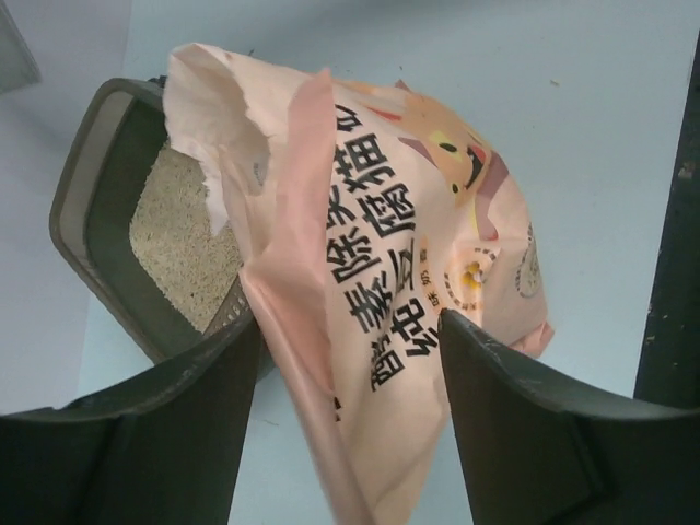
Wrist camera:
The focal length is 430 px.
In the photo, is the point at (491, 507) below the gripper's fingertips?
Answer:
yes
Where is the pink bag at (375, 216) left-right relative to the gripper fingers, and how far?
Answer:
right by 0.5 in
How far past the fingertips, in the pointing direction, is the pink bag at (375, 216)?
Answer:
approximately 2.6 in
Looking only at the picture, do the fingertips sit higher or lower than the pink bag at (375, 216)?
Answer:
lower
